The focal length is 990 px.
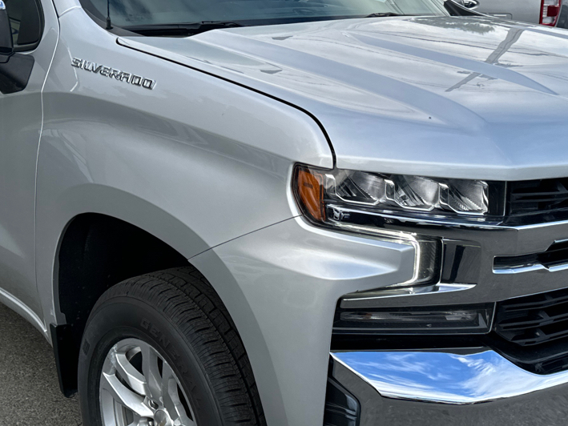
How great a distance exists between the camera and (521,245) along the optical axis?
6.62 feet

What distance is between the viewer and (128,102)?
250cm

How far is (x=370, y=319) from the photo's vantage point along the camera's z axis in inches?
79.0

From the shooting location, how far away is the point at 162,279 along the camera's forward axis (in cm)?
244

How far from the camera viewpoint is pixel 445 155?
1.99 m

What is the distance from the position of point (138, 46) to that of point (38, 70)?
16.7 inches

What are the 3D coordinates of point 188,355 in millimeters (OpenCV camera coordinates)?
(-221, 330, 2284)

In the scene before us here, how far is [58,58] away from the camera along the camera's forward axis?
2801 mm

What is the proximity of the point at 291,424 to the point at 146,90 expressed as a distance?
0.91 metres

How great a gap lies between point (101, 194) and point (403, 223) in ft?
3.02

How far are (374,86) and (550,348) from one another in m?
0.71

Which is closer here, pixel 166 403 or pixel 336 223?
pixel 336 223

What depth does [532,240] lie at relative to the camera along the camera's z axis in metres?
2.03

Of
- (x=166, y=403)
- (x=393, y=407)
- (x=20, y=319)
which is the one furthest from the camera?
(x=20, y=319)

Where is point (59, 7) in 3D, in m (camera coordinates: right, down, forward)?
(-0.66, -0.60, 2.88)

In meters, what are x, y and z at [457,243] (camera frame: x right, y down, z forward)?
(0.35, 0.06, 2.00)

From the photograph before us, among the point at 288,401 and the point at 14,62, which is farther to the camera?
the point at 14,62

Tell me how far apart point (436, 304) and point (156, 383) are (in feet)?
2.82

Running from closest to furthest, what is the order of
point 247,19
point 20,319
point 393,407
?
point 393,407, point 247,19, point 20,319

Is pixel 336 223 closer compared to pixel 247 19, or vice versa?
pixel 336 223

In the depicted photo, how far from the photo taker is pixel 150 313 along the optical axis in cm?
239

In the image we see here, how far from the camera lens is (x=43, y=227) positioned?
2.87 m

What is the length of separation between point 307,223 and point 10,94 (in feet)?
4.38
